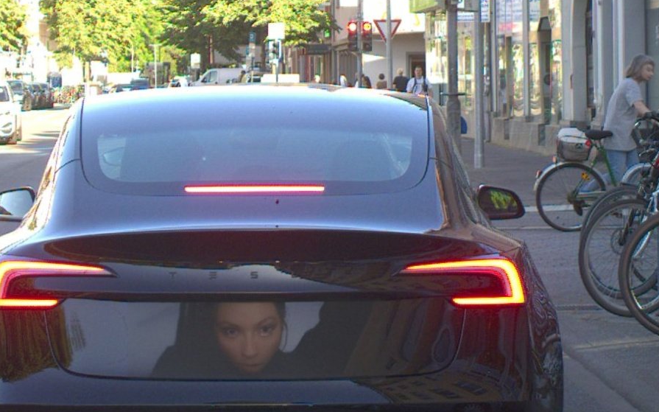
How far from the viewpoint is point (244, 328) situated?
694cm

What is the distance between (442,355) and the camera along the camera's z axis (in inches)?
272

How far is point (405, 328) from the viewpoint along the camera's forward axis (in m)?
7.00

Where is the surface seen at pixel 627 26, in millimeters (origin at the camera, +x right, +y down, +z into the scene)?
(4755, -2850, 40336)

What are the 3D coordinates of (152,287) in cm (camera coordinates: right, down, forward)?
(-49, 23, 701)

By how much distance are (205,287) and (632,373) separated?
5.94 meters

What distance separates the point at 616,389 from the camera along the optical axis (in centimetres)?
1220

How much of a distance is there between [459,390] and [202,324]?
73cm

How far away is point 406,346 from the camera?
699cm

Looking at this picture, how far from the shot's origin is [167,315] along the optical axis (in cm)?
700

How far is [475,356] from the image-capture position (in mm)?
7063

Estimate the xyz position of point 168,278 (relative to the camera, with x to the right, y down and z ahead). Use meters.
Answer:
(-0.45, 0.20, 7.01)

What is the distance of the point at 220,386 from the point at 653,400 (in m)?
5.06

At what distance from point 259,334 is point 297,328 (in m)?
0.12

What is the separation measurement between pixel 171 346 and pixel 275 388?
0.31 meters

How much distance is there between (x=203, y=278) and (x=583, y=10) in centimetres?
3864

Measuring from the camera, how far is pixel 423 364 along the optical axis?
6966mm

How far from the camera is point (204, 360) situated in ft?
22.9
